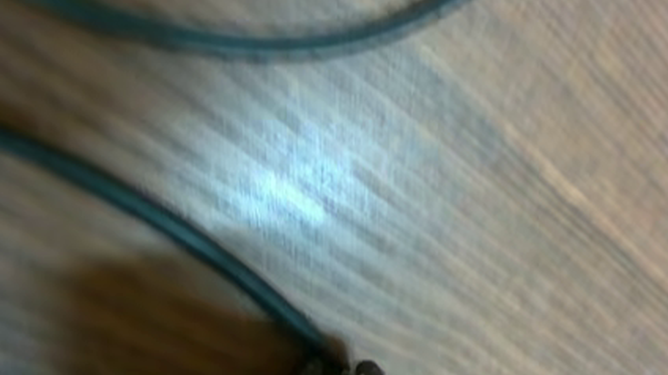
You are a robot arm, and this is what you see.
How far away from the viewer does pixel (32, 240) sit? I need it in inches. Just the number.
3.0

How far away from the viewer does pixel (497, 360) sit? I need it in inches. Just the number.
4.3

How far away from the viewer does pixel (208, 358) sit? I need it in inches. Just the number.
3.5

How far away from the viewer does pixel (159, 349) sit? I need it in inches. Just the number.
3.3

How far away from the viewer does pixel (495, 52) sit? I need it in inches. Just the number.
3.9

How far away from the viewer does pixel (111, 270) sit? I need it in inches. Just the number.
3.2

